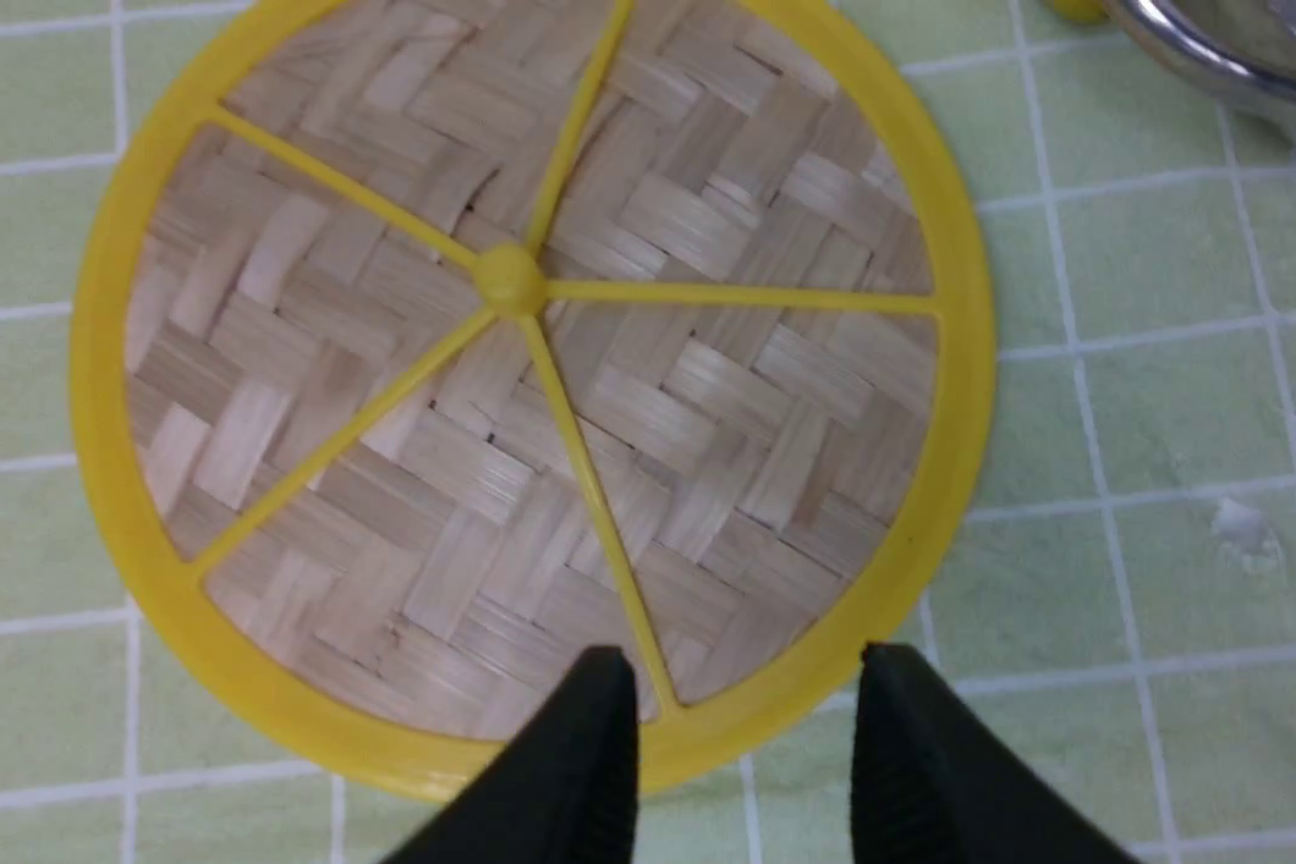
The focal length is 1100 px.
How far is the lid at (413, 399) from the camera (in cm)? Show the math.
Physical size ~ 21.1 cm
Edges: (71, 399), (994, 399)
Size in the image = 994 - 71 = 923 px
Distance = focal length * physical size / size in the image = 1100 * 21.1 / 923 = 25.1 cm
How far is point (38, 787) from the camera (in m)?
0.248
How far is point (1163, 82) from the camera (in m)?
0.282
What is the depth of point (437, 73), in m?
0.264
